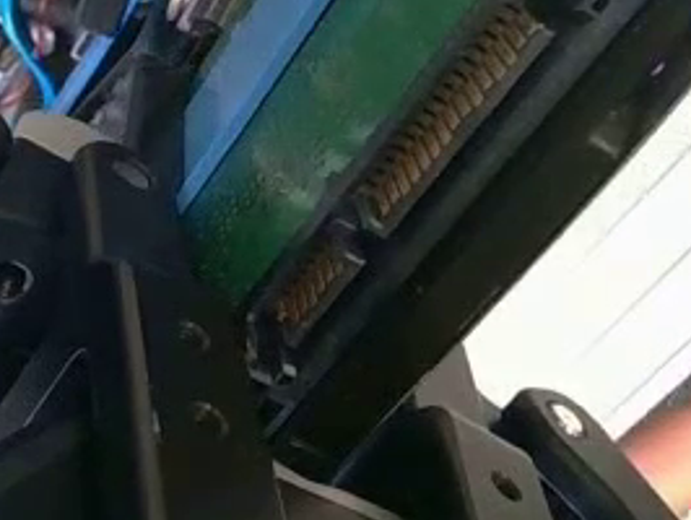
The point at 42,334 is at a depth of 0.107 m.
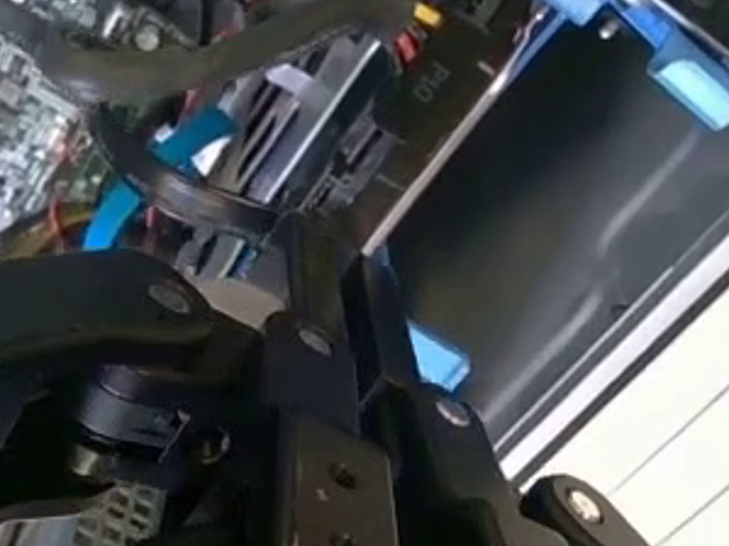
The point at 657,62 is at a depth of 0.170 m.
